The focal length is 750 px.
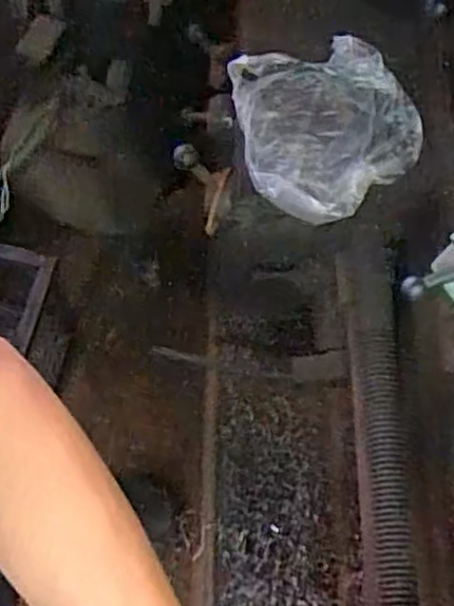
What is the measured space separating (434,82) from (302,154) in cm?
17.4

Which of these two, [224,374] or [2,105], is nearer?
[224,374]

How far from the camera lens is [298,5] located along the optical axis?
0.888 metres

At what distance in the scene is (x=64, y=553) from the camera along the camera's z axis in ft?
1.189

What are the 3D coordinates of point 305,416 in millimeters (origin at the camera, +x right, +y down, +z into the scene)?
(116, 167, 1130)

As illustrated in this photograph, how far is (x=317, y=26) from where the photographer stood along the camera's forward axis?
87.6 cm

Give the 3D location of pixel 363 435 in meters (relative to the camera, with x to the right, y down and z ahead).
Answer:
(0.176, 0.170, 0.988)

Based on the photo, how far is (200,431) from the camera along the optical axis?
1139mm

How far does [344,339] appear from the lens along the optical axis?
967mm

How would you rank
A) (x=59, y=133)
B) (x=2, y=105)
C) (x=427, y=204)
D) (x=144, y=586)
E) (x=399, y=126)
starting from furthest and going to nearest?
(x=2, y=105)
(x=59, y=133)
(x=399, y=126)
(x=427, y=204)
(x=144, y=586)

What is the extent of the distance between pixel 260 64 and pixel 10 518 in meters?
0.642

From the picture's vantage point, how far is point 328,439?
111.4 centimetres

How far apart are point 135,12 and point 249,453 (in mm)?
662

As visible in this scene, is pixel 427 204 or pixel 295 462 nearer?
pixel 427 204

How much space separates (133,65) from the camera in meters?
1.092

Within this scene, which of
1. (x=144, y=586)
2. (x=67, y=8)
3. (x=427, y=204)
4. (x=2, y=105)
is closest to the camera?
(x=144, y=586)

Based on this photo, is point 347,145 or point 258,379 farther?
point 258,379

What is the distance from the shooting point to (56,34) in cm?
113.5

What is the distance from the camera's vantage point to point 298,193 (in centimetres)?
80.5

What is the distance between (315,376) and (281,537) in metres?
0.233

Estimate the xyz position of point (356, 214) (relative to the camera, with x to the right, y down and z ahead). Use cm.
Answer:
(14.3, -9.9, 83.3)

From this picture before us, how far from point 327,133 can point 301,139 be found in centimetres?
3.2

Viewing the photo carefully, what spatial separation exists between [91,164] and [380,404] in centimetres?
63.9
